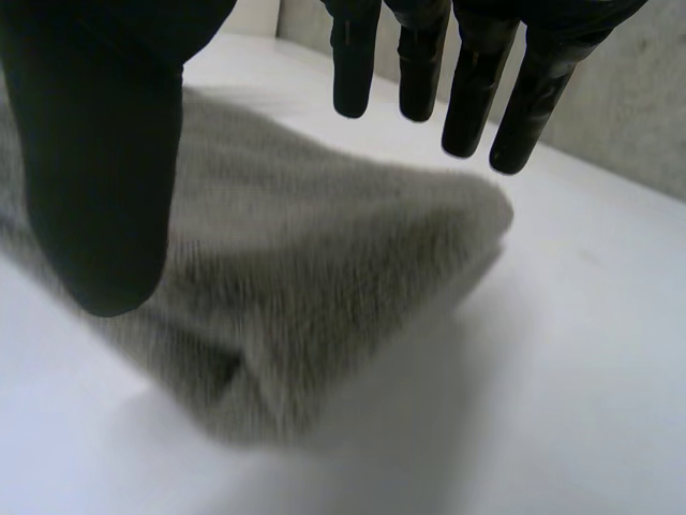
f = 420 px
Is pixel (666,49) at less than 1m from the camera?
yes
For this image, is pixel (507,84) less than 0.4m away from the camera?
no
How much distance separates the camera from pixel (659,212)? I need it in m. A rough figure will do.
0.48
Is the camera more than 0.34m away from pixel (620,96)?
yes
How far from the camera would you say pixel (621,49) is? I need it in m. A rough figure will do.
0.52
depth from camera for pixel (651,87)
I need it in m. A rough figure will do.
0.52
